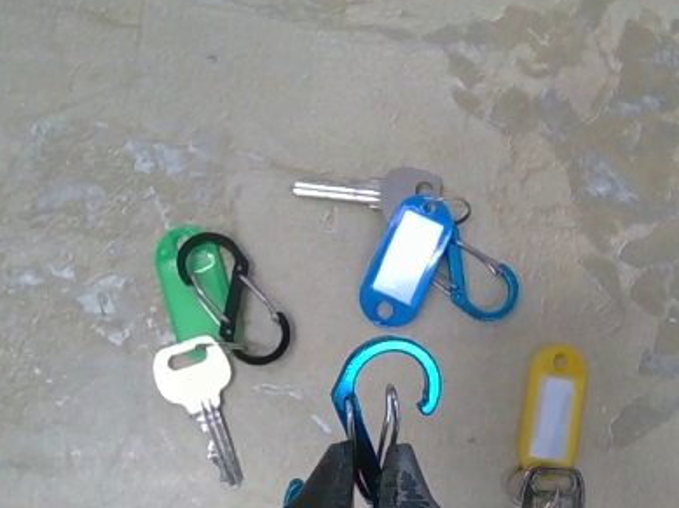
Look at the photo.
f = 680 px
If this photo were rotated 180 degrees, would the yellow-tagged key at (559, 370) end up right of centre?
No

Scanning the photo bottom row first and moving up, which gets encountered later, the yellow-tagged key at (559, 370) or the blue carabiner at (454, 287)?
The blue carabiner

Which direction, right or left, would you tug the green-tagged key at (189, 322) to get it farther from the middle of the image?
Left

Which way does the blue carabiner at (454, 287) slide in the picture if it's pulled away from the yellow-tagged key at (559, 370), right or left?
Left

